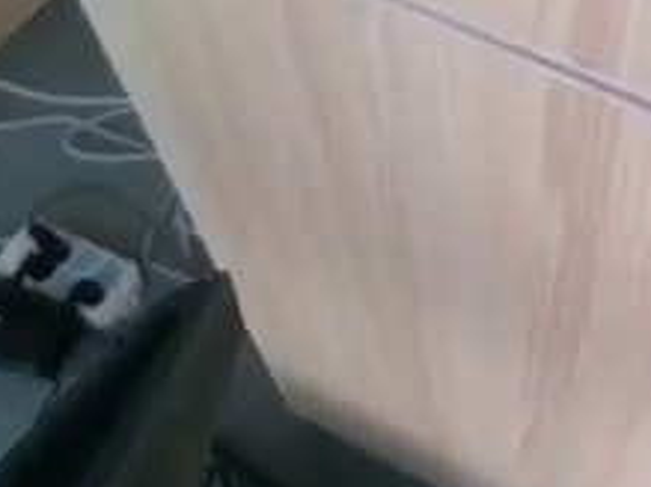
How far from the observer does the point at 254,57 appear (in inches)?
21.21

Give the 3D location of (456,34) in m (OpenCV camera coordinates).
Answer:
(0.057, -0.089, 0.423)

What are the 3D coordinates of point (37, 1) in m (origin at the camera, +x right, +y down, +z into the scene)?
(-0.416, -0.359, 1.643)

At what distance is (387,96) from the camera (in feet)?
1.629

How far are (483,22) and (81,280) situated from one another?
3.384 ft

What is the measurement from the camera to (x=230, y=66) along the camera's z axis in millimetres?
563

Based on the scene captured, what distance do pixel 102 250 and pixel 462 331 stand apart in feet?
2.563

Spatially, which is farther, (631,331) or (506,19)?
(631,331)

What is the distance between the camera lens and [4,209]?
1474mm

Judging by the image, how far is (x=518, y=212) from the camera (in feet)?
1.685

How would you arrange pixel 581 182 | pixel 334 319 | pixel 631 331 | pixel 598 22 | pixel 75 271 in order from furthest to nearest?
pixel 75 271
pixel 334 319
pixel 631 331
pixel 581 182
pixel 598 22

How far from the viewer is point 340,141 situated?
56.1 cm

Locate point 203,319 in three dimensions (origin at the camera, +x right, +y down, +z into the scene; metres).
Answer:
(-0.014, 0.009, 0.122)

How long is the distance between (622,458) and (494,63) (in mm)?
422

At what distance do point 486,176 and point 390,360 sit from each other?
35.9 cm

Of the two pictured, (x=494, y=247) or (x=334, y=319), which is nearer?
(x=494, y=247)

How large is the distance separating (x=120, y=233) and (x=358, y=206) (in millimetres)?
843

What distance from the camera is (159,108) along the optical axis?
65.9cm

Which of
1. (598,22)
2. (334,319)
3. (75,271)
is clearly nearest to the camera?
(598,22)

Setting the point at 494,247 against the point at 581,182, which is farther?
the point at 494,247

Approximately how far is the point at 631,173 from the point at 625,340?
0.555 feet

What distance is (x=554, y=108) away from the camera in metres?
0.424

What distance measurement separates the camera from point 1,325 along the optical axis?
1.336 meters
